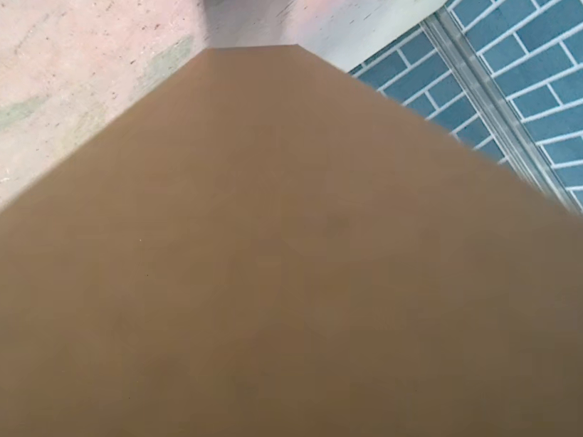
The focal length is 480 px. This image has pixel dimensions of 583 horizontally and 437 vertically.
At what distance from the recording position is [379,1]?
17.01 inches

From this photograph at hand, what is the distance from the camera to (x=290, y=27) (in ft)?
1.054

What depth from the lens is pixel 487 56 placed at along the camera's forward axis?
78.9 centimetres

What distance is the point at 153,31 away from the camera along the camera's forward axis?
194 mm

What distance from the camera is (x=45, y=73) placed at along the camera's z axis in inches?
6.53

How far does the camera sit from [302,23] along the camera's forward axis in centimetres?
33.1

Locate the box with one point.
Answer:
[241,307]

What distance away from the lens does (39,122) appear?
199mm
